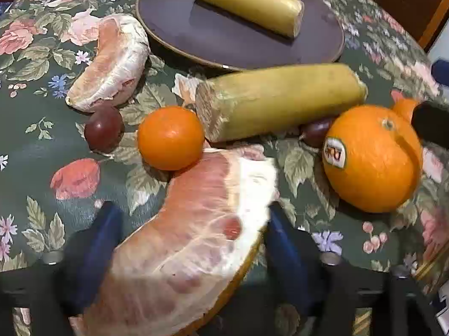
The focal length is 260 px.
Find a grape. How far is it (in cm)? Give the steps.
Location: (103, 129)
Edge pixels: (89, 119), (119, 140)
Span in the image = √((119 − 89)² + (140 − 119)²) = 37 px
True span ≈ 2.1 cm
Depth = focal length × true span / span in the image = 260 × 2.1 / 37 = 14.8 cm
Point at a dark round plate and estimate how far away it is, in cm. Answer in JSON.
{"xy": [188, 26], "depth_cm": 20.8}
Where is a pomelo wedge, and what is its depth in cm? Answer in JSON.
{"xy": [172, 274], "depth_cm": 8.8}
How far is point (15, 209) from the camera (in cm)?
11.1
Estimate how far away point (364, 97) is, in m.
0.146
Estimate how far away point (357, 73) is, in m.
0.191
